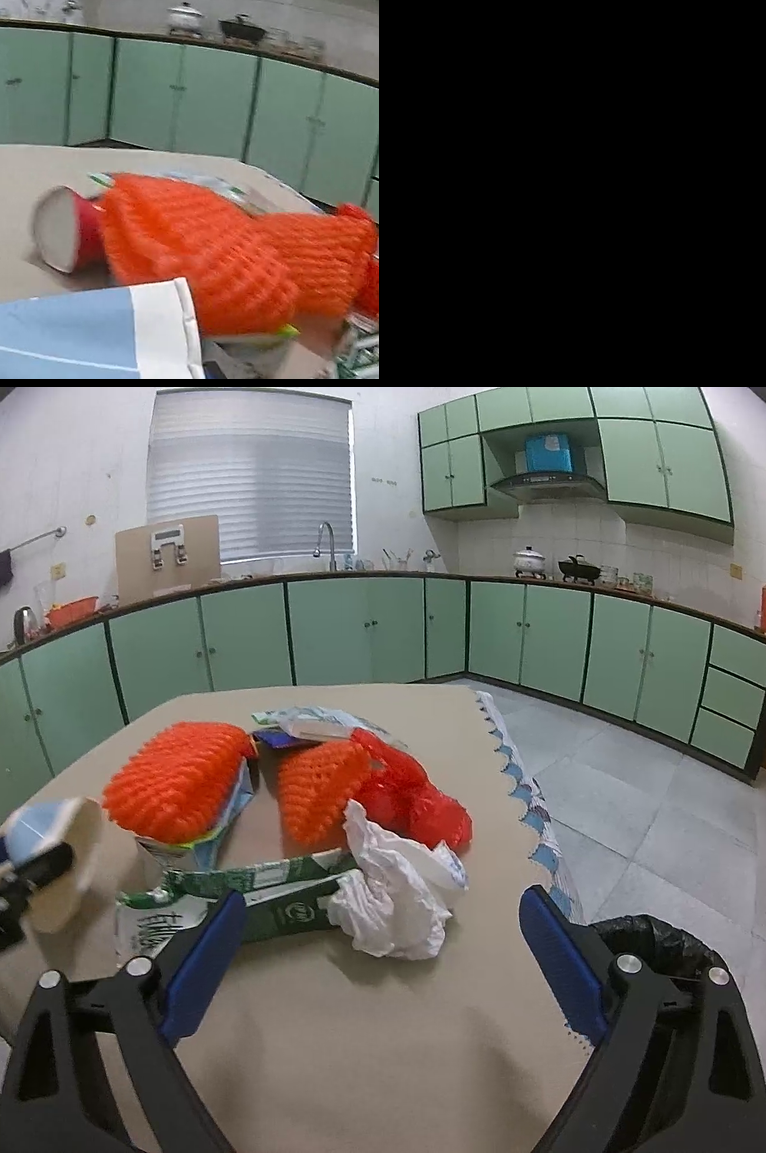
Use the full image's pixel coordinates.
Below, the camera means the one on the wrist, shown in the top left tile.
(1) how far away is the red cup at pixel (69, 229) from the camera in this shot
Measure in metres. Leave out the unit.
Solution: 0.245
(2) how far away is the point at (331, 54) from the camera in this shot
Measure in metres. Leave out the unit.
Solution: 2.553
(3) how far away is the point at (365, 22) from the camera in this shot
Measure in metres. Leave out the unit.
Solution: 2.408
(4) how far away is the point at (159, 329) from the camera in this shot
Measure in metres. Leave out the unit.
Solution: 0.106
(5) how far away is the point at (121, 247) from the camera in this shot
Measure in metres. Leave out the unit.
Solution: 0.186
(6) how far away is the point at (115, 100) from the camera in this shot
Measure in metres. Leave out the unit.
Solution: 2.671
